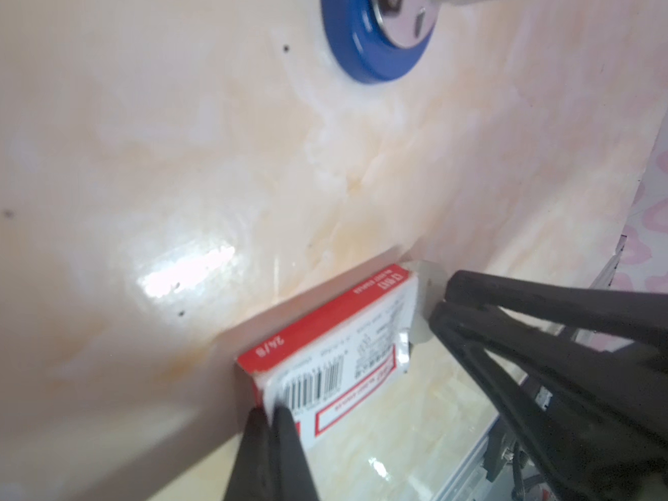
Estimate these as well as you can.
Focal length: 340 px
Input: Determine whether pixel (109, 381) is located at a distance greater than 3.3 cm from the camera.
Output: Yes.
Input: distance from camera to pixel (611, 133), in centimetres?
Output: Approx. 31.5 cm.
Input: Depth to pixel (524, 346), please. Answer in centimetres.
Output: Approx. 12.4 cm.
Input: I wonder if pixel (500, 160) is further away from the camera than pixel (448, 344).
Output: Yes.
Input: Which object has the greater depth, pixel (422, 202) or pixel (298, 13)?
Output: Pixel (422, 202).
